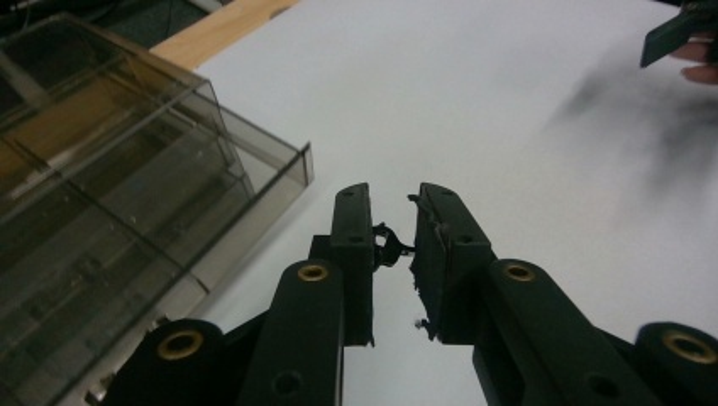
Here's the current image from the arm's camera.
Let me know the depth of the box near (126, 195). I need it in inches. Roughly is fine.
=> 8 inches.
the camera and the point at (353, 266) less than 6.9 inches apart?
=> Yes.
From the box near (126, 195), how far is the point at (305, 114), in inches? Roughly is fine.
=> 7 inches.
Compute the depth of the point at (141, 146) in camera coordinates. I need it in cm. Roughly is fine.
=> 19 centimeters.
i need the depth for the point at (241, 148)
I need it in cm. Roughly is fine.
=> 21 centimeters.
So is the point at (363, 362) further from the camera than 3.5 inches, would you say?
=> Yes.
